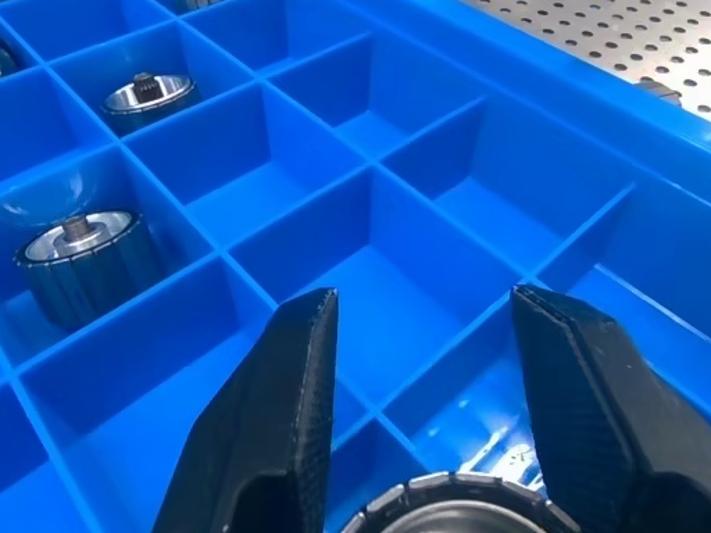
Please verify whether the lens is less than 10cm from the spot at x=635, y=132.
no

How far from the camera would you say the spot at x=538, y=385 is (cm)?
That's 9.0cm.

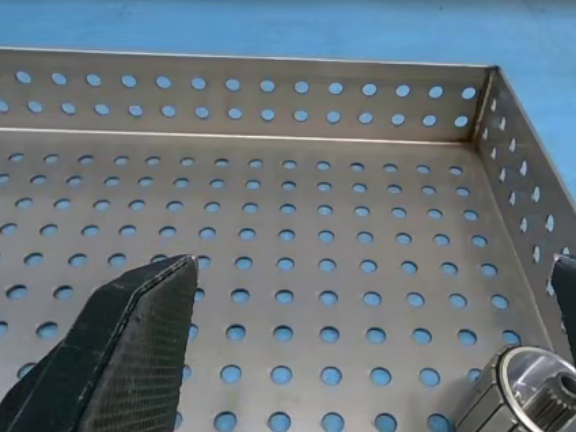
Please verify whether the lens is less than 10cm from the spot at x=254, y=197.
no

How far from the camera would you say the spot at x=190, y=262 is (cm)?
That's 10.0cm.

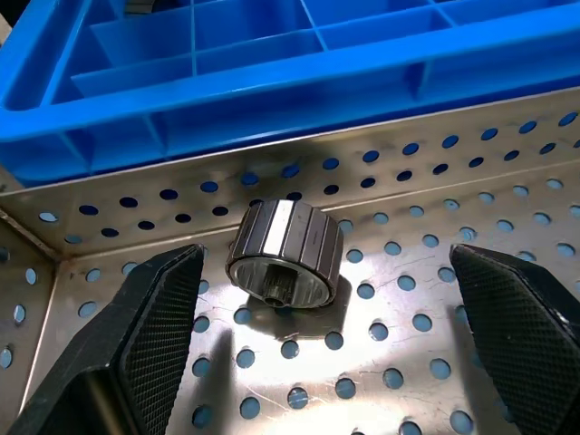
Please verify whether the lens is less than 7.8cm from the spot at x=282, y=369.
no

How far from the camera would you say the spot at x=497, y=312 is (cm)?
That's 8.0cm.

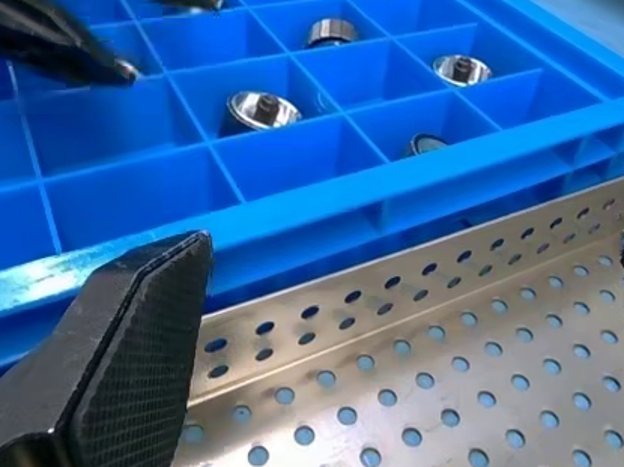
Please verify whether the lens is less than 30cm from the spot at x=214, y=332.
yes

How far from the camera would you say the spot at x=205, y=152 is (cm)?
That's 20.9cm.

